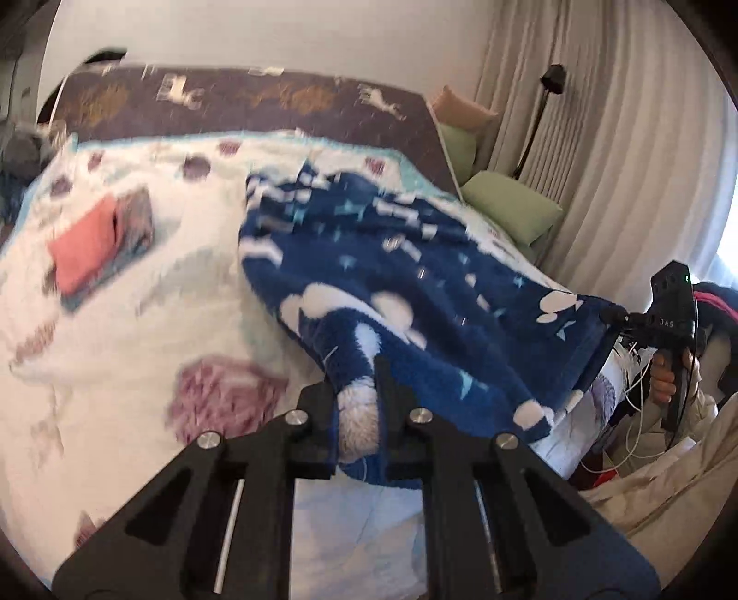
Given the spot at pixel (529, 199) and the spot at pixel (470, 120), return the one farther from the camera.
=> spot at pixel (470, 120)
Given the spot at pixel (289, 388) and the spot at pixel (170, 89), return the one farther from the camera.
=> spot at pixel (170, 89)
Given the spot at pixel (395, 268) and the spot at pixel (340, 220), return the one farther from the camera.
=> spot at pixel (340, 220)
In this picture, how far from the camera is the spot at pixel (347, 244)? Report lengths in centimeters. Digits only.
=> 37.6
